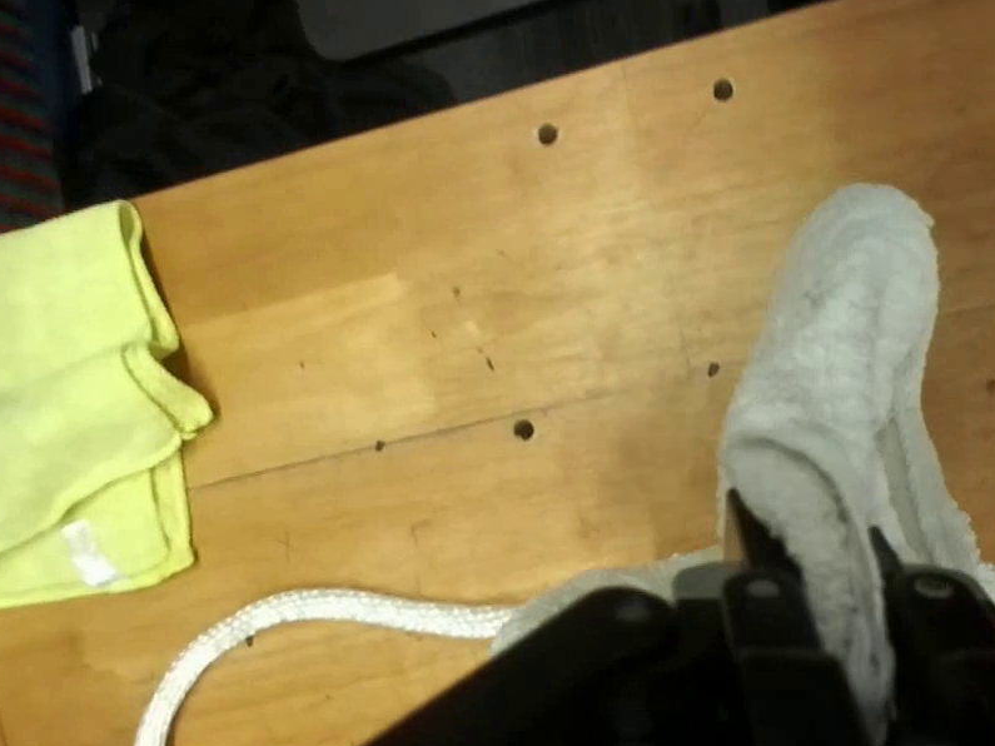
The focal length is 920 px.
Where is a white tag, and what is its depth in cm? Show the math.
Location: (78, 533)
Edge pixels: (69, 523), (106, 584)
Apparent span = sqrt((106 - 69)^2 + (584 - 523)^2) = 71 px
Real span: about 3.4 cm
Distance from the camera = focal length * real span / apparent span = 920 * 3.4 / 71 = 44.1 cm
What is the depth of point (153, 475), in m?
0.44
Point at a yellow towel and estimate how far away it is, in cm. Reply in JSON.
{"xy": [10, 417], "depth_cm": 42.3}
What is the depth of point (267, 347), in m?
0.44
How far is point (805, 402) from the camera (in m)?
0.16
